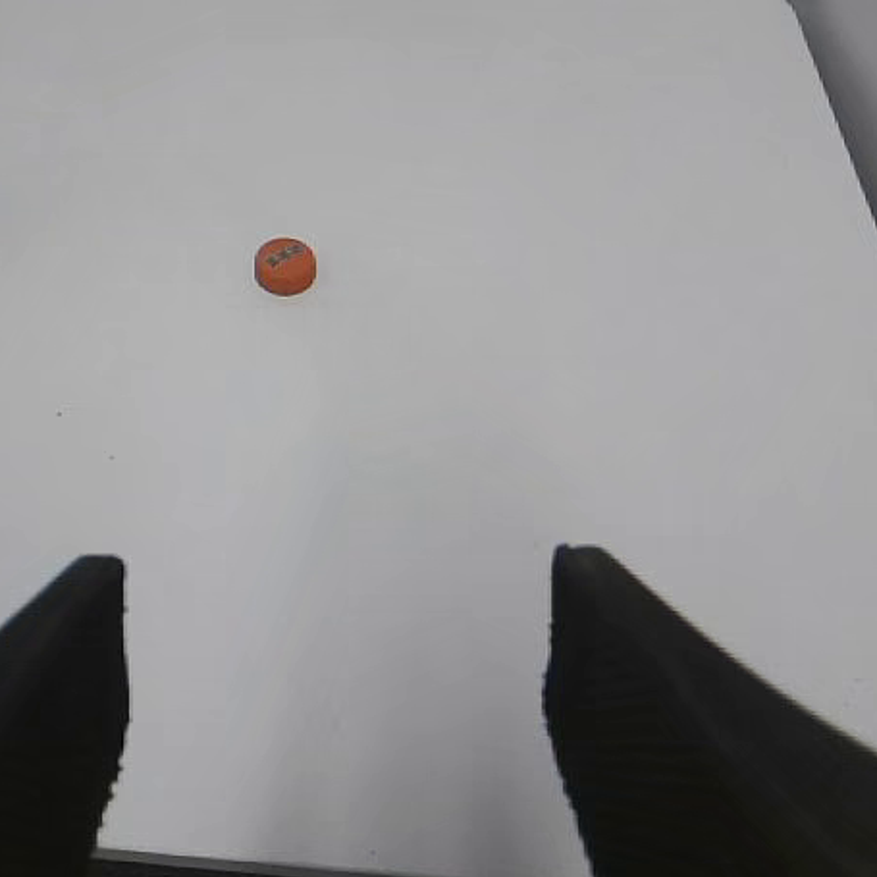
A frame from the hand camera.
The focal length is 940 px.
Tell me how wide the cap at column 286, row 263 is. No need to be exact. Write numbers in words.
three centimetres
distance from camera to the cap at column 286, row 263? No need to be exact. Write numbers in words.
forty-five centimetres
